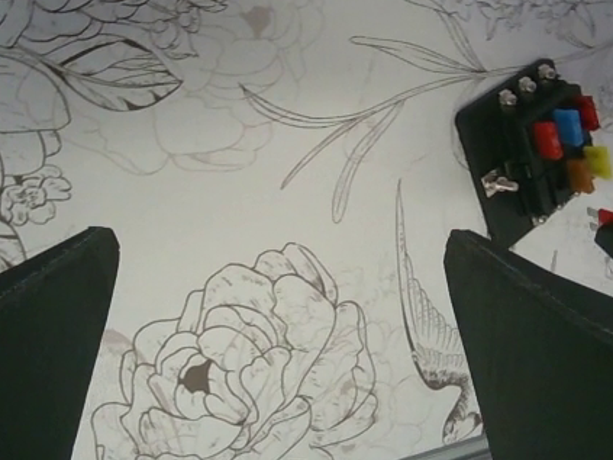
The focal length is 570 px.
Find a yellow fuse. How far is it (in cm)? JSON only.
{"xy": [596, 154], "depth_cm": 29.6}
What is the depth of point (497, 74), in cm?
29.4
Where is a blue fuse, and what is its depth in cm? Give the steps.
Position in the image: (567, 119)
Endpoints: (568, 109), (568, 145)
Size in pixels = 145 - 109 = 36 px
Physical size: about 1.9 cm
Depth = focal length * physical size / size in pixels = 570 * 1.9 / 36 = 30.1 cm
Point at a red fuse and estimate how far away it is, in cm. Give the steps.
Position in the image: (548, 144)
Endpoints: (542, 122), (551, 159)
Size in pixels = sqrt((551 - 542)^2 + (159 - 122)^2) = 38 px
Physical size: about 1.9 cm
Depth = focal length * physical size / size in pixels = 570 * 1.9 / 38 = 28.5 cm
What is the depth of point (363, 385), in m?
0.289
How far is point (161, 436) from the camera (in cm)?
24.3
